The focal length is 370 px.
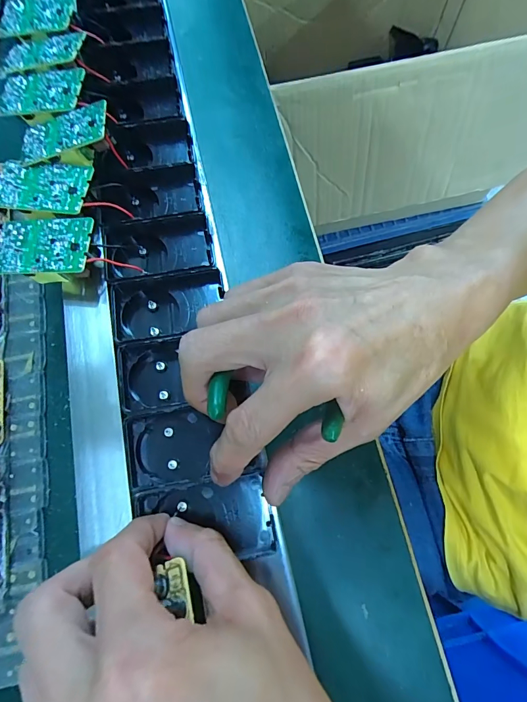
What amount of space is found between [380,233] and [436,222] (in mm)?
122

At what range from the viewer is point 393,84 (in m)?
0.46

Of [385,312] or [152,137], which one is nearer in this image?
[385,312]

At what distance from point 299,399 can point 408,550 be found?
18.3 cm

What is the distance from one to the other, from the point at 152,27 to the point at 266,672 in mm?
441

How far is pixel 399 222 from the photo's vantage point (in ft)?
2.51

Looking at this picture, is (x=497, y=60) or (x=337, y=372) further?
(x=497, y=60)

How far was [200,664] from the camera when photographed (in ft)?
0.39

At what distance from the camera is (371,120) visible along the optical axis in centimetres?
48.8

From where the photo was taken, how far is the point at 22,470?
0.27 m

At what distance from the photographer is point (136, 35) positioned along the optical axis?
321 millimetres

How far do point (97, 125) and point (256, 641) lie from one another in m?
0.29

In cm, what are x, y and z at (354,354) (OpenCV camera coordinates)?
(3.8, 0.1, 15.5)

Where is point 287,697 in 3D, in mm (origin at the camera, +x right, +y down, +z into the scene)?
(8, 113, 123)

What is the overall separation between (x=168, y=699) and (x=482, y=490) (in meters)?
0.31

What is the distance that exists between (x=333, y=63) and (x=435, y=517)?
95.0 cm

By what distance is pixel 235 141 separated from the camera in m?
0.36

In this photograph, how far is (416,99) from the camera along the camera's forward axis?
0.47m

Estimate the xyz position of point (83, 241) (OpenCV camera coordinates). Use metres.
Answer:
(-0.109, -0.067, 0.227)

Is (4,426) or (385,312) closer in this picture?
(385,312)

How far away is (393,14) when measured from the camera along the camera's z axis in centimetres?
76.6

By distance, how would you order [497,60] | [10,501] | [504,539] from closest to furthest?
[10,501]
[504,539]
[497,60]

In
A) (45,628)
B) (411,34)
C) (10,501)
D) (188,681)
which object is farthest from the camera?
(411,34)
